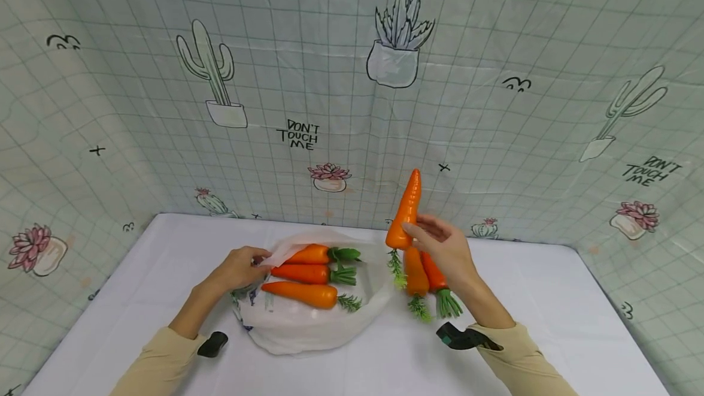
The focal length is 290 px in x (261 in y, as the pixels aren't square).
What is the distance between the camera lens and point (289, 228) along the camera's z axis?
2.255 ft

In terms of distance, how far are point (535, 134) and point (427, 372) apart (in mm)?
457

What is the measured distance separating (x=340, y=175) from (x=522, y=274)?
46.8 centimetres

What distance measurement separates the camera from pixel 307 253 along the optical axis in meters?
0.57

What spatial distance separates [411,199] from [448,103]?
16.8 cm

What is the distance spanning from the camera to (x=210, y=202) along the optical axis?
0.64 metres

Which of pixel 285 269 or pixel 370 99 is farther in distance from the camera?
pixel 285 269

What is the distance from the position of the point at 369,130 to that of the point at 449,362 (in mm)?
449

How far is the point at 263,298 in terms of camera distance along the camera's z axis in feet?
1.77

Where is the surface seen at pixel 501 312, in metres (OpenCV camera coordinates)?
(0.192, 0.163, 0.376)

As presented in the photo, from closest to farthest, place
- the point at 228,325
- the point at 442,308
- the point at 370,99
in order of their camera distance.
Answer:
the point at 370,99 → the point at 228,325 → the point at 442,308

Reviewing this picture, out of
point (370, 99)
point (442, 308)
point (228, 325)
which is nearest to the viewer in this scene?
point (370, 99)

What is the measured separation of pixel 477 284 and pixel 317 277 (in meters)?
0.29

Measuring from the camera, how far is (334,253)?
1.865 ft

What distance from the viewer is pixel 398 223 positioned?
46.5cm

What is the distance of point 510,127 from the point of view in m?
0.47

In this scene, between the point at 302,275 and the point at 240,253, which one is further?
the point at 302,275

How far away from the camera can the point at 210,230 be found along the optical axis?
0.64 m

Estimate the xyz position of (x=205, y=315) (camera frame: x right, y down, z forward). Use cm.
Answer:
(-20.2, 18.0, 39.2)

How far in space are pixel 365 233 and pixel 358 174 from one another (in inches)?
7.17

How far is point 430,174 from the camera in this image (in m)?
0.54

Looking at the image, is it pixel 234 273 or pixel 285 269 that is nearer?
pixel 234 273

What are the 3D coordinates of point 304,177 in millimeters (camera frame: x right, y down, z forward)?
(-94, -44, 573)
